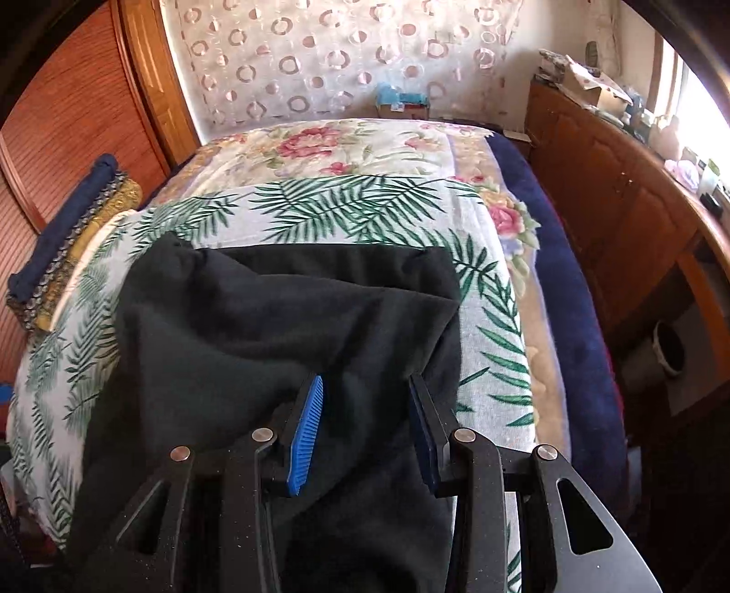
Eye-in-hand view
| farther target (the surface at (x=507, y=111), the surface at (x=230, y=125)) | The surface at (x=230, y=125) |
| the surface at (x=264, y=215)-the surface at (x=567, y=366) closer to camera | The surface at (x=264, y=215) |
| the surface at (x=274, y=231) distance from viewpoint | 28 cm |
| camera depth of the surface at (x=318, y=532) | 11 cm |
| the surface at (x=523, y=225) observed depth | 66 cm |
